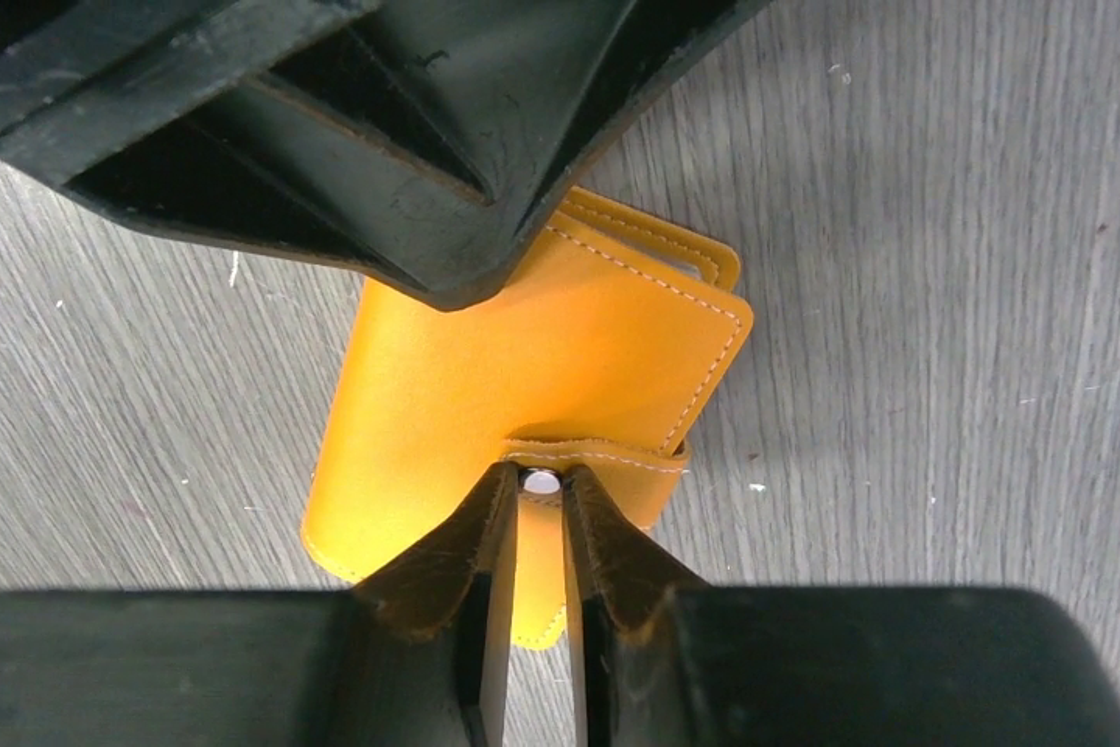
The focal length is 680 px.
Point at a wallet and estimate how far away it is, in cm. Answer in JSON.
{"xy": [556, 377], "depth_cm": 13.8}
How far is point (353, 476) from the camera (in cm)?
15.3
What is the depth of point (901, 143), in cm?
12.8
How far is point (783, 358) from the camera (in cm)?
15.1
